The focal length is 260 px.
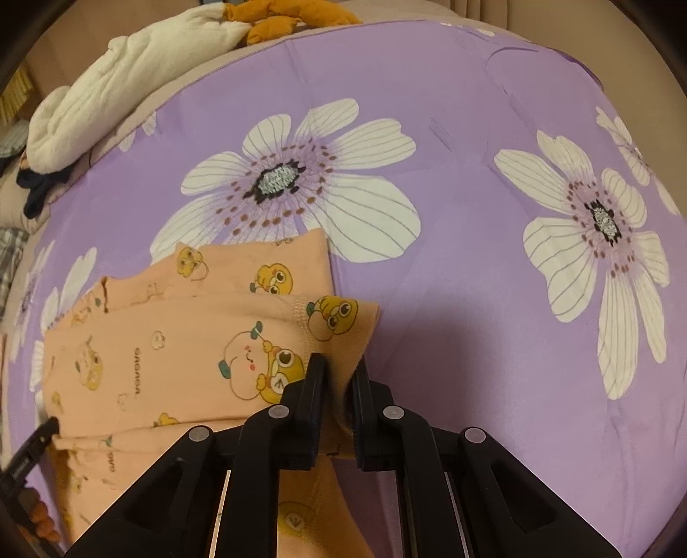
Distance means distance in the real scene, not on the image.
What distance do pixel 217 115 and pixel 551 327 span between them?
0.418 m

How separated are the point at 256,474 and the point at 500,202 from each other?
0.204m

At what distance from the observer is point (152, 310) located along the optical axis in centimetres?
15.1

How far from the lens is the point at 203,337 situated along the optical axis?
0.134m

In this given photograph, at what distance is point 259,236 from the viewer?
17.3 centimetres

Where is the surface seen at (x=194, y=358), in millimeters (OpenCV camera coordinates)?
(-84, 36, 131)

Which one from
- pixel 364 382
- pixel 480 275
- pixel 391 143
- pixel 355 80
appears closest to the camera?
pixel 364 382

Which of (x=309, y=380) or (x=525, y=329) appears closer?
(x=309, y=380)

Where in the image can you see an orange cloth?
[282,17]

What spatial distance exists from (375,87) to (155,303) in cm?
31.2

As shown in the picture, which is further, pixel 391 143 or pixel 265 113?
pixel 265 113

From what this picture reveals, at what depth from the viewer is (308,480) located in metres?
0.096

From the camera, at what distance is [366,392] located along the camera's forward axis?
0.083m

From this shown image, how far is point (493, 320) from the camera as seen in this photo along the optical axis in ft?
0.417

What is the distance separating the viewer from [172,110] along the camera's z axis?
0.915 feet

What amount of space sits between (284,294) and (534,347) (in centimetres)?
14.0

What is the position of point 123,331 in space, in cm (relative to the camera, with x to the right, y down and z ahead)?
(-16.8, 2.7, 15.0)

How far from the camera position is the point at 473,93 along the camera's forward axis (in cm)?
21.9
